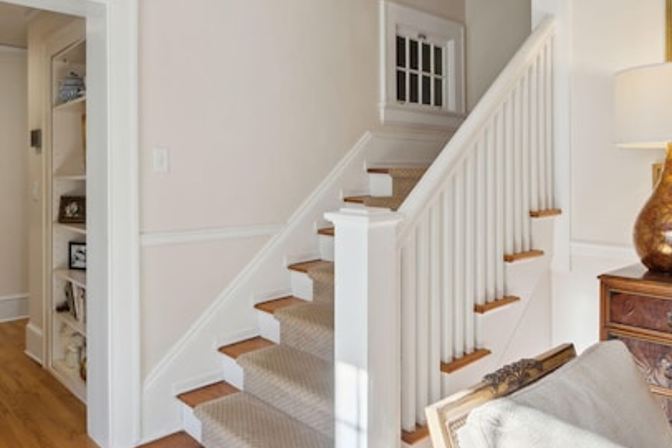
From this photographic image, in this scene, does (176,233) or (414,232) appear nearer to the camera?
(414,232)

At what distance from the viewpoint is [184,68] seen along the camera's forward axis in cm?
236

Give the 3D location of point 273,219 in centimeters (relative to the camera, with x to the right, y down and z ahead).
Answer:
(-34, -3, 280)

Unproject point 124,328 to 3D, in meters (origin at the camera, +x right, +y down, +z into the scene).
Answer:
(-0.91, 0.44, 2.26)

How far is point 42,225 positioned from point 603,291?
3.17 m

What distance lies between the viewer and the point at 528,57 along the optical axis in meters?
2.25

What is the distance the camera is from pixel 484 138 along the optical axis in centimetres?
204

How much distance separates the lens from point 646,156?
2203mm

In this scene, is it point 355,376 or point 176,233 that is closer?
point 355,376

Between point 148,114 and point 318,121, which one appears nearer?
point 148,114

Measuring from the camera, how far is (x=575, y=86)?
239 cm

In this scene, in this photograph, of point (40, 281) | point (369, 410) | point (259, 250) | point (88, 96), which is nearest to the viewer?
point (369, 410)

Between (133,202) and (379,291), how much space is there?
3.98 ft

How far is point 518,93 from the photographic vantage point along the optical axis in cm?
223

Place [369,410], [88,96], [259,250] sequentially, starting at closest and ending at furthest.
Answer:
[369,410]
[88,96]
[259,250]

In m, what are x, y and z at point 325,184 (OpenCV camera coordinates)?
(-0.07, -0.23, 3.02)

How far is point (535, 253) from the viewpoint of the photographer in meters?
2.33

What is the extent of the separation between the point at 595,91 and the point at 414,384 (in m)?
1.49

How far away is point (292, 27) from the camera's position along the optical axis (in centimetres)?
278

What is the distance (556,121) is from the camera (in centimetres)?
243

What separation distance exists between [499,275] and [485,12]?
2482 mm

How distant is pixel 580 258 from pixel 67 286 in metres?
2.83

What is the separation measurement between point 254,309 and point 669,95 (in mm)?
2008
